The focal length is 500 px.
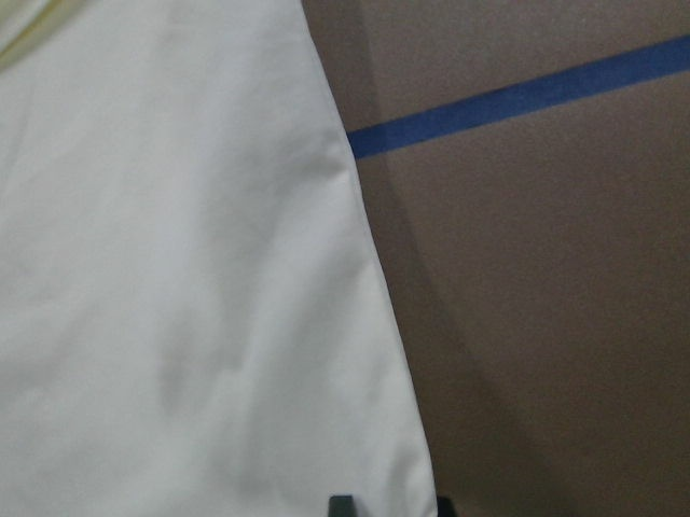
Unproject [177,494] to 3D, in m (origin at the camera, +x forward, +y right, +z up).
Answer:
(0.182, -0.062, -0.087)

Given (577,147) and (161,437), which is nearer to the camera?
(577,147)

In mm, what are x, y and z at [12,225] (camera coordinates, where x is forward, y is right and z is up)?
(214, -144, 13)

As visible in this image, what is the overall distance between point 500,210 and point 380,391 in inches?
2.73

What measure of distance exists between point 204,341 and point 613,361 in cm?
13.4

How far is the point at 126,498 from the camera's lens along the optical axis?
19.0cm

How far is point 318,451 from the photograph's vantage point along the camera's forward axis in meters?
0.167

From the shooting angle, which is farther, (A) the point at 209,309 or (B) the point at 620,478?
(A) the point at 209,309

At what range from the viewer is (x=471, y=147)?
6.30 inches

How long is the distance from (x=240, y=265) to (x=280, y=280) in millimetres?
17

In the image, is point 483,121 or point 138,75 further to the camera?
point 138,75

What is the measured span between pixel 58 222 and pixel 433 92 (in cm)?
15.9

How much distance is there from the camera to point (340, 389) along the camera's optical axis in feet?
0.544

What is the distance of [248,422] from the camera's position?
174 millimetres

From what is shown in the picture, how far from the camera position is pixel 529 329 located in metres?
0.153

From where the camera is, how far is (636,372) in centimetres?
14.4

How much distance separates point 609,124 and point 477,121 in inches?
1.52

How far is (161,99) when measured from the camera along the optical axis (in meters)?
0.194

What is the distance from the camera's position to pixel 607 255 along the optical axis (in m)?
0.147

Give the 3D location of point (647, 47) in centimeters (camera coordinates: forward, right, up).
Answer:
(14.6, 8.8, 6.1)

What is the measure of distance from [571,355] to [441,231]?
5.4cm
